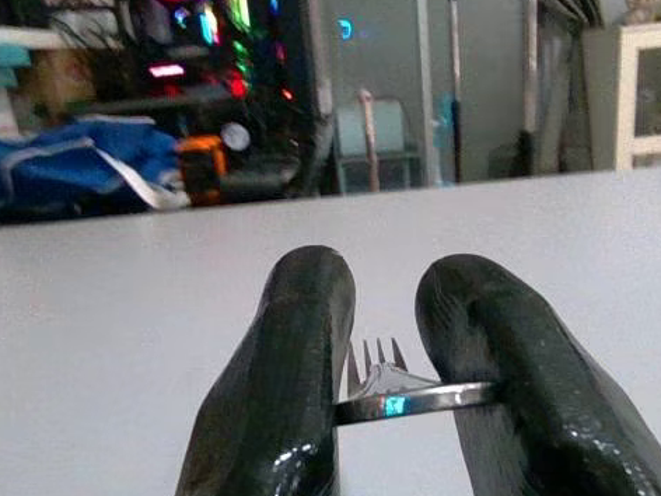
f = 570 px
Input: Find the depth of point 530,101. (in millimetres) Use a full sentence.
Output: Point 530,101 has a depth from the camera of 866 mm.
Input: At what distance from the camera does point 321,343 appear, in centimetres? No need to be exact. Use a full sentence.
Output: From where the picture was taken, point 321,343 is about 7 cm away.
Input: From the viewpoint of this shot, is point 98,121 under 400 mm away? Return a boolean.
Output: false
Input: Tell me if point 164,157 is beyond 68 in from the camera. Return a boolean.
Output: false
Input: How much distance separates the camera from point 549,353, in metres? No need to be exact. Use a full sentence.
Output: The camera is separated from point 549,353 by 0.07 m.
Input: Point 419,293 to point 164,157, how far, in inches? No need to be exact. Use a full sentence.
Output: The segment joining point 419,293 and point 164,157 has a length of 36 in.
